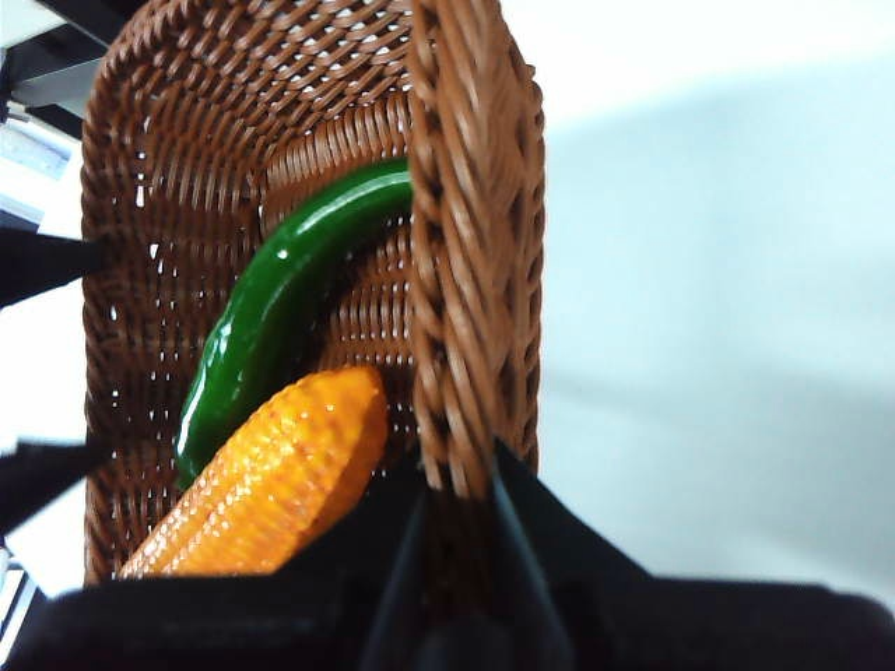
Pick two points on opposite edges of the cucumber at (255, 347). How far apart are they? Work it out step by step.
Real span ≈ 11.8 cm
Edge pixels: (177, 466), (377, 163)
Apparent span = sqrt((377 - 177)^2 + (466 - 163)^2) = 363 px
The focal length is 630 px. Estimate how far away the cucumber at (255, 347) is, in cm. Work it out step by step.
Distance = focal length * real span / apparent span = 630 * 11.8 / 363 = 20.5 cm
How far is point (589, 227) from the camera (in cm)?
34.2
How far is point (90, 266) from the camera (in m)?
0.23
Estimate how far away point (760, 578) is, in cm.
24.4
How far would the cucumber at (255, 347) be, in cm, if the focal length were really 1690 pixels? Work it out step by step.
Distance = focal length * real span / apparent span = 1690 * 11.8 / 363 = 54.9 cm
